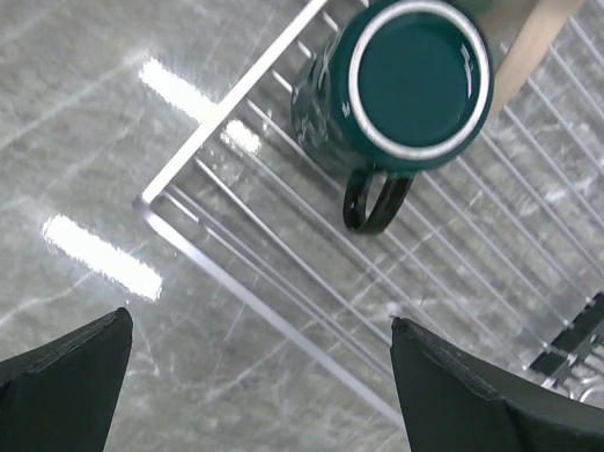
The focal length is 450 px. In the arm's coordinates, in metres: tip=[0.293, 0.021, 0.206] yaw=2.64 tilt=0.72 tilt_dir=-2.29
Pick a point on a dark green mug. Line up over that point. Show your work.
Dark green mug: at (391, 101)
Going straight down, the gripper lands at: (224, 248)
Gap right in the image: about 0.069 m
Gap up in the image: about 0.085 m
Image right, in the arm's axes = (cos(yaw), sin(yaw)) = (cos(2.64), sin(2.64)) = (-0.877, 0.481)
Image up, in the arm's axes = (-sin(yaw), cos(yaw)) = (-0.481, -0.877)
Move = gap right * image right + gap up * image up = 0.069 * (-0.877, 0.481) + 0.085 * (-0.481, -0.877) = (-0.101, -0.041) m
Target = tip + move = (0.293, 0.021) + (-0.101, -0.041) = (0.192, -0.020) m
Distance to move = sqrt((-0.101)^2 + (-0.041)^2) = 0.109 m
Lined up already (within 0.02 m)? 0.109 >= 0.02, so no
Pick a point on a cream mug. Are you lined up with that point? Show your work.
Cream mug: at (532, 16)
Going straight down, the gripper lands at: (224, 248)
Gap right in the image: about 0.131 m
Gap up in the image: about 0.122 m
Image right, in the arm's axes = (cos(yaw), sin(yaw)) = (cos(2.64), sin(2.64)) = (-0.877, 0.481)
Image up, in the arm's axes = (-sin(yaw), cos(yaw)) = (-0.481, -0.877)
Move = gap right * image right + gap up * image up = 0.131 * (-0.877, 0.481) + 0.122 * (-0.481, -0.877) = (-0.174, -0.044) m
Target = tip + move = (0.293, 0.021) + (-0.174, -0.044) = (0.119, -0.023) m
Distance to move = sqrt((-0.174)^2 + (-0.044)^2) = 0.179 m
Lined up (within 0.02 m)? 0.179 >= 0.02, so no
